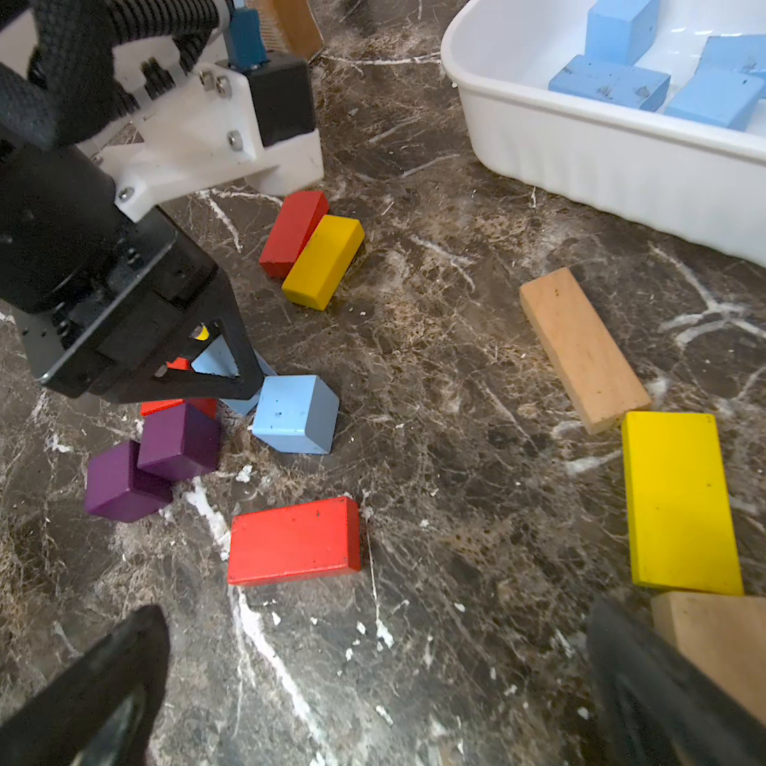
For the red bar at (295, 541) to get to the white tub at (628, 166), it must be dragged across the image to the right.
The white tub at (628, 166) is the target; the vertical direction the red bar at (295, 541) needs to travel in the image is up.
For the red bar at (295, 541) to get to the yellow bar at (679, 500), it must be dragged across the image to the right.
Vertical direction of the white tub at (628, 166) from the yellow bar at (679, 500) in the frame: up
